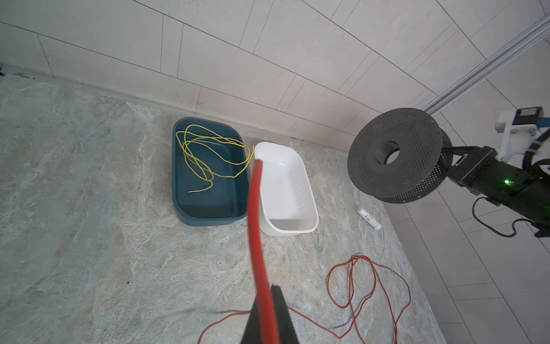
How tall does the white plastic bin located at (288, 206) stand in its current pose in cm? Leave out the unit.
5.9
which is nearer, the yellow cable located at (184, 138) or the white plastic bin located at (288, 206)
yellow cable
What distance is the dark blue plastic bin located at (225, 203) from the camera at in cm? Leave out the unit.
45.9
